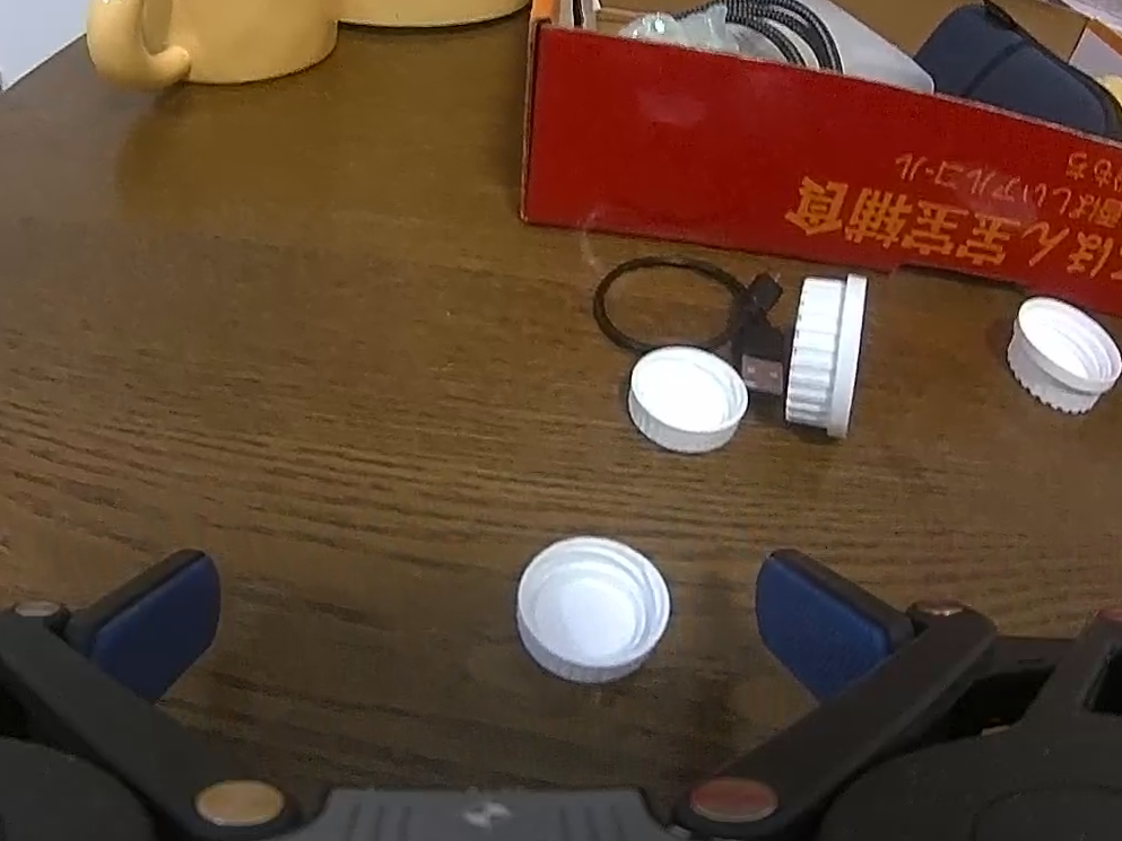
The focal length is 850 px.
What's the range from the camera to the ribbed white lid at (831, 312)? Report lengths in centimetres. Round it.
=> About 19 cm.
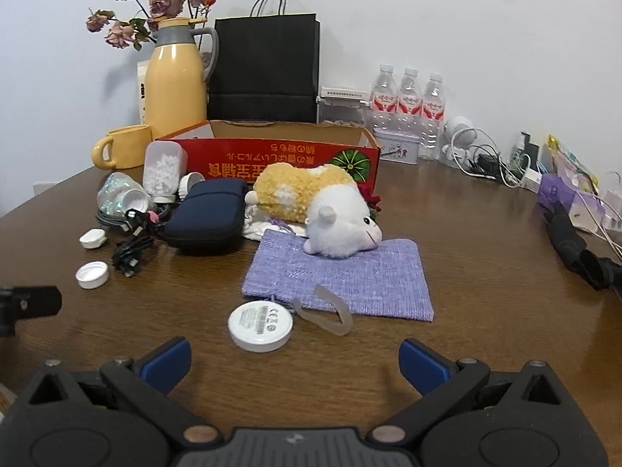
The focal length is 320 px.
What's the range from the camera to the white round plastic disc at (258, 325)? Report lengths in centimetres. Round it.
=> About 20 cm.
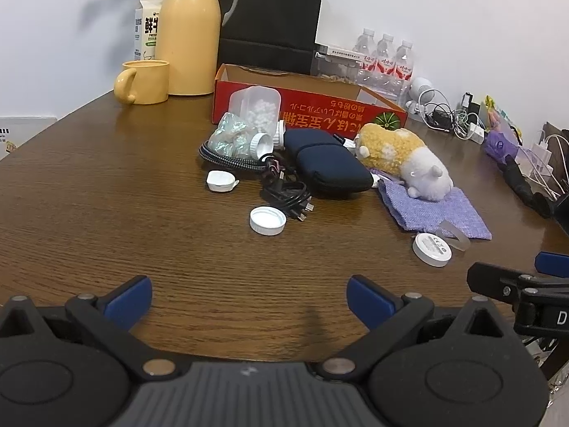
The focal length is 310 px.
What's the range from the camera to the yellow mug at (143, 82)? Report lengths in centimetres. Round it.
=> About 52 cm.
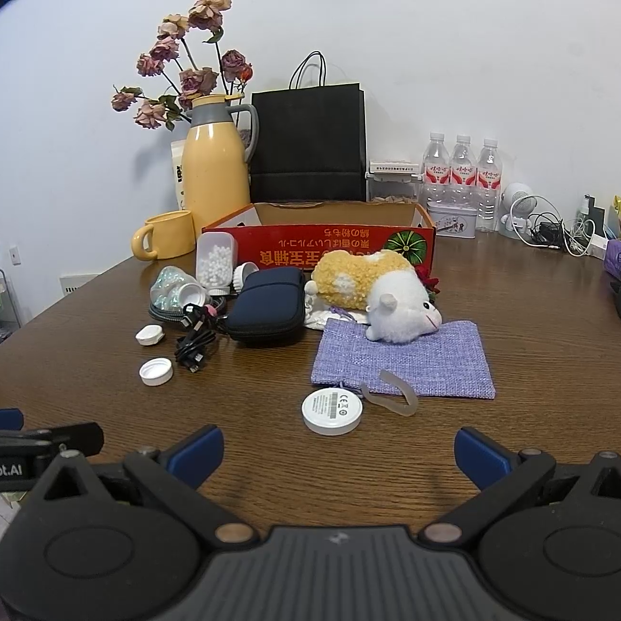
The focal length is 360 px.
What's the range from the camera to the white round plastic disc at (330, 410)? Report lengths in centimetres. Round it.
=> About 24 cm.
